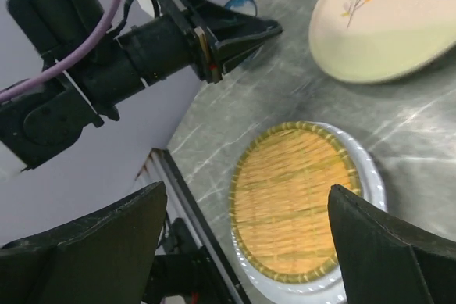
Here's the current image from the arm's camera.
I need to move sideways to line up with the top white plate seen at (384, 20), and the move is 155 millimetres to the right.
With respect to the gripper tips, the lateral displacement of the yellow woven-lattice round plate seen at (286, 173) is 42 millimetres to the right.
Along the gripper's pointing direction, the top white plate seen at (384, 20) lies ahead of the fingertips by 268 millimetres.
